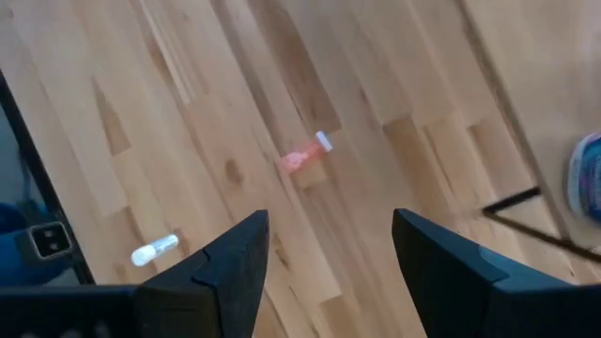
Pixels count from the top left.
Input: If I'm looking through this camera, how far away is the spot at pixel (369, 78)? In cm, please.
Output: Approximately 37.8 centimetres
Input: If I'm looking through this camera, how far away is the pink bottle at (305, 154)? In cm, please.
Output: Approximately 38.9 centimetres
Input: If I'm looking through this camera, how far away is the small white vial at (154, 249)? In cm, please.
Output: Approximately 35.4 centimetres
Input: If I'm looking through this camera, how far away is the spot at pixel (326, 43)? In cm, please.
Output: Approximately 38.2 centimetres
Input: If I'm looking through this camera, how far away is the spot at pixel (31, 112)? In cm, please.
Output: Approximately 42.5 centimetres
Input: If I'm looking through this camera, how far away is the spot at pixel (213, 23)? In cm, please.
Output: Approximately 39.5 centimetres
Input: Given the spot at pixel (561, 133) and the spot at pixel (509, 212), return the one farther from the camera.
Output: The spot at pixel (509, 212)
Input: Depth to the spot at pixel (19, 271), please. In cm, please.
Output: Approximately 37.3 centimetres
